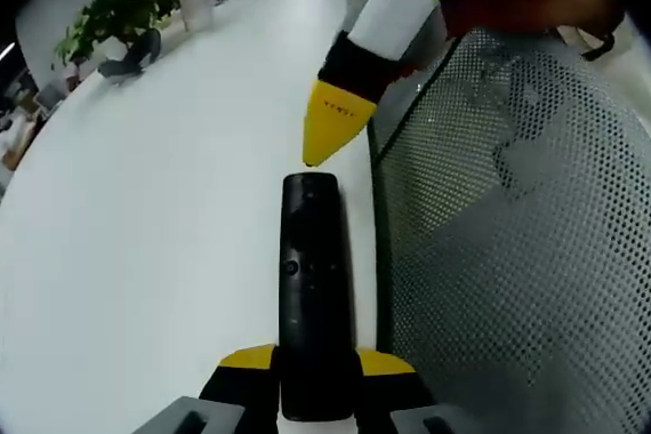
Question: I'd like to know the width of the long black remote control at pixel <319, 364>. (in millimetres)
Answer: 39 millimetres.

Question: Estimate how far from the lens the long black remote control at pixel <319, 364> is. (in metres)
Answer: 0.108 metres.

